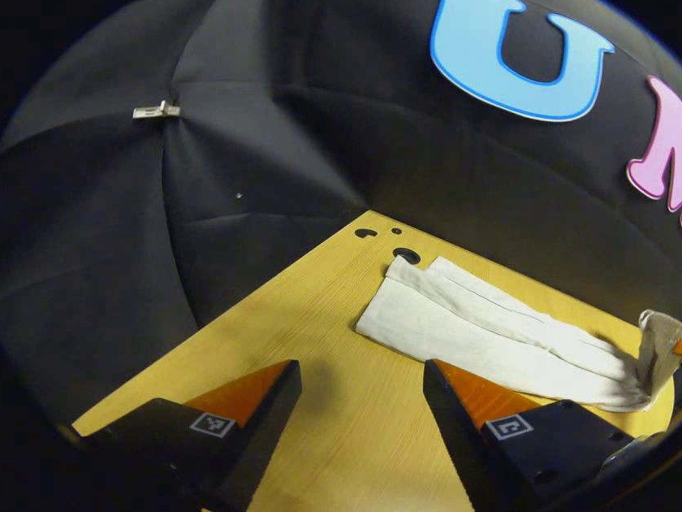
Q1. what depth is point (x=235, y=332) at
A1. 27.2 centimetres

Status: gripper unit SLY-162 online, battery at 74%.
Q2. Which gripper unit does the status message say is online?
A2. The gripper unit that is online is SLY-162.

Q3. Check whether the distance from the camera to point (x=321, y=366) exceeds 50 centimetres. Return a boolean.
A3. false

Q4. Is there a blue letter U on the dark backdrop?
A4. Yes, there is.

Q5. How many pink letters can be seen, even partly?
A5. One

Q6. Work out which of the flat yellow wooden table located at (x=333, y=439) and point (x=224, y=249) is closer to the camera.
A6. the flat yellow wooden table located at (x=333, y=439)

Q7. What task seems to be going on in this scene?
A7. The grippers seem to be folding or handling a piece of white fabric on a table.

